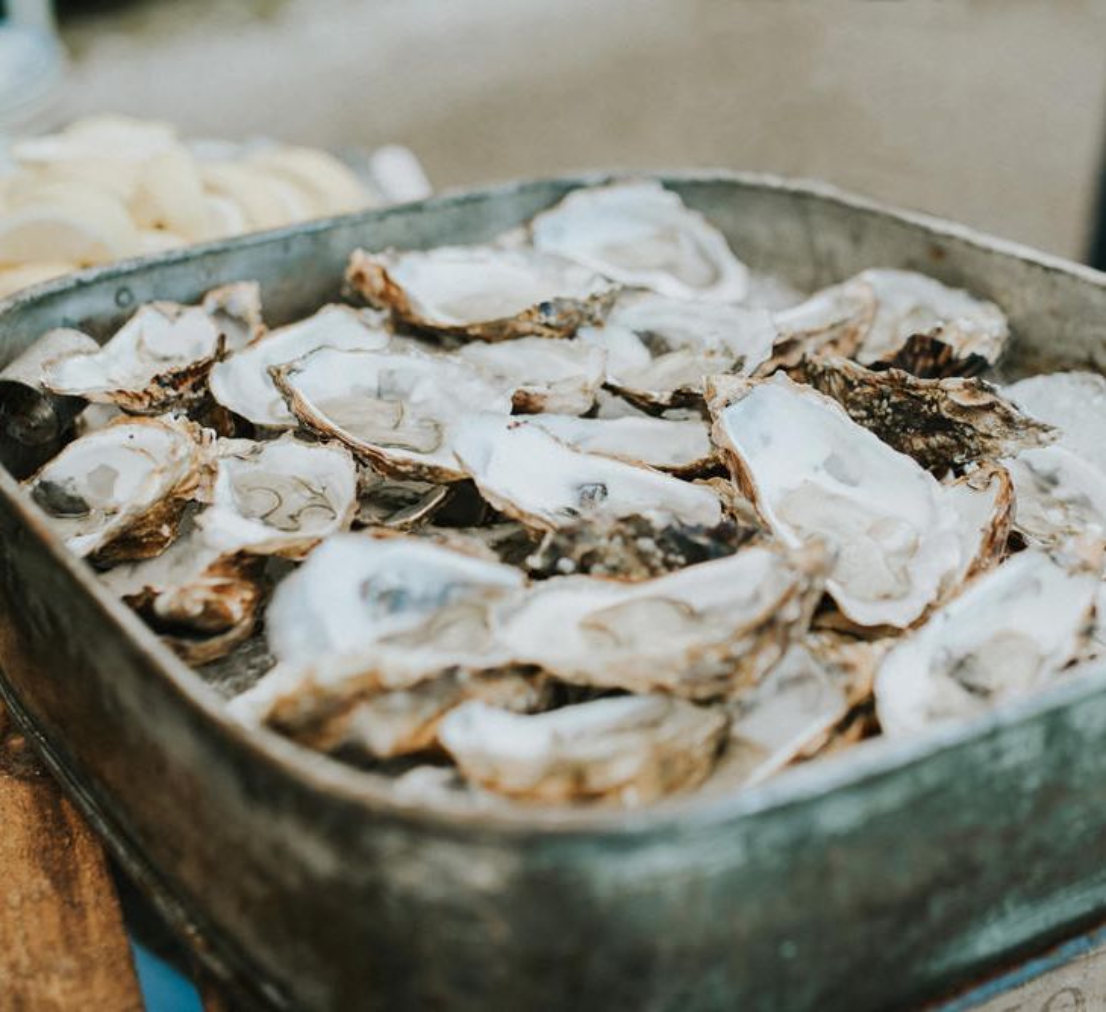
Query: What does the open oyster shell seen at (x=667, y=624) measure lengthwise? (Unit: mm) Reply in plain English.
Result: around 93 mm
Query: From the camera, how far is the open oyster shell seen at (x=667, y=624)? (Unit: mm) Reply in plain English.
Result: 563 mm from the camera.
